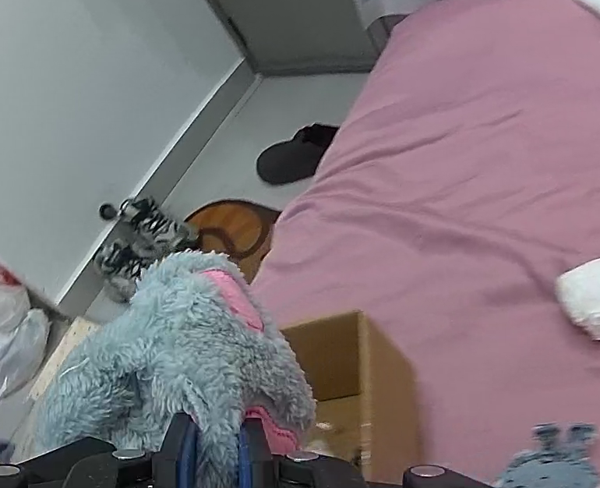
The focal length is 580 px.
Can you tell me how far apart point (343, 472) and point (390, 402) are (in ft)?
0.69

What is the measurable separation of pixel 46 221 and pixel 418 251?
109.6 cm

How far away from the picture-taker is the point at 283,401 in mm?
141

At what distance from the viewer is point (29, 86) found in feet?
3.93

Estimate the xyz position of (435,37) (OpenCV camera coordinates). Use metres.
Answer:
(0.151, -0.223, 0.594)

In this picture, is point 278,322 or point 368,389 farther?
point 278,322

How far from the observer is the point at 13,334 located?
48.52 inches

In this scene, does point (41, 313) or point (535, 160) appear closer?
point (535, 160)

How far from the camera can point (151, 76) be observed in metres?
1.45

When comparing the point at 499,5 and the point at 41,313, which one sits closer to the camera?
the point at 499,5

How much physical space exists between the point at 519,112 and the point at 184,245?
913mm

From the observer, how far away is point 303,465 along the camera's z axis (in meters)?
0.10

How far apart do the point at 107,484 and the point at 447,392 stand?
30.3 centimetres

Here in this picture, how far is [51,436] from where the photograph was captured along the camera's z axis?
146mm

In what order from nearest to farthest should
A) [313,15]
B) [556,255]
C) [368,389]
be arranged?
1. [368,389]
2. [556,255]
3. [313,15]

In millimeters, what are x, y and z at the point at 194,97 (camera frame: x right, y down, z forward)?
(-285, -409, 1570)

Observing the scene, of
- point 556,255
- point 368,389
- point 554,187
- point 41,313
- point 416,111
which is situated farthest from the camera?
point 41,313

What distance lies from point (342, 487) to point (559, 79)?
1.595 ft

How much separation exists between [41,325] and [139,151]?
0.51 m

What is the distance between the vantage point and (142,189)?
1455mm

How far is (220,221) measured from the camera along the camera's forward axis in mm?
1333

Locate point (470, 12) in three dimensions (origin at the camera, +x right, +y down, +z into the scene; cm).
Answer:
(19.4, -25.7, 59.4)

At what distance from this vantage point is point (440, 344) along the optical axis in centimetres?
37.6
